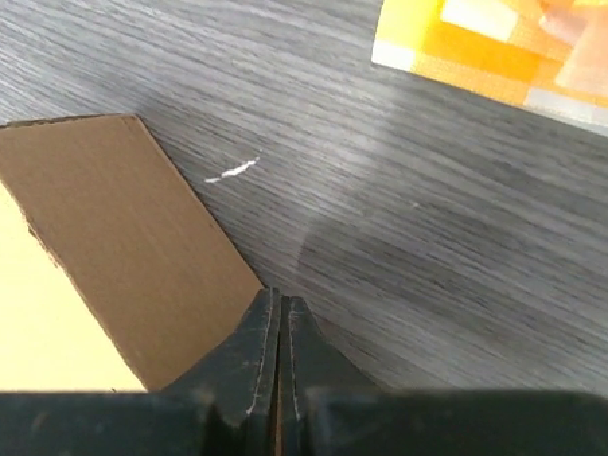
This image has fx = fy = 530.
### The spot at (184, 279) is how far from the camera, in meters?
0.152 m.

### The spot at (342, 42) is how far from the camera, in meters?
0.136 m.

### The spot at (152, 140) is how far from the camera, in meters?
0.175 m.

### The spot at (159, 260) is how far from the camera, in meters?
0.149 m.

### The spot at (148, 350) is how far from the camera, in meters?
0.131 m.

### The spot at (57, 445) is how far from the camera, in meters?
0.031 m.

